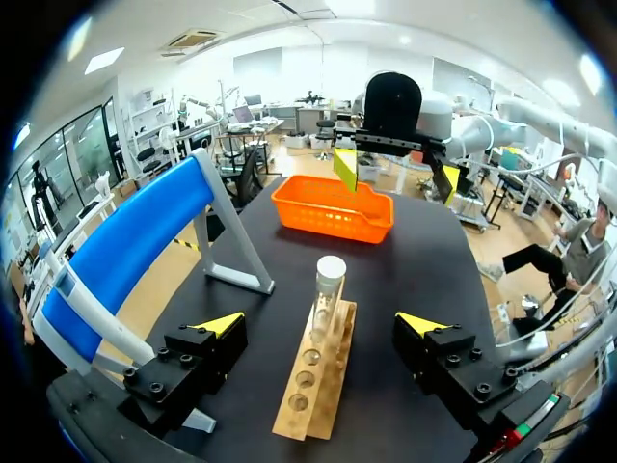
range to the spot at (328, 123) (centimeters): 292
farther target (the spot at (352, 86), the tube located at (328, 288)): spot at (352, 86)
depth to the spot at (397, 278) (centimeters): 41
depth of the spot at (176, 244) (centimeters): 159
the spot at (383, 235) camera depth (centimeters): 47
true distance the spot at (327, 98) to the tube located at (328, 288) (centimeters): 531
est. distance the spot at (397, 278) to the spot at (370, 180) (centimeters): 224
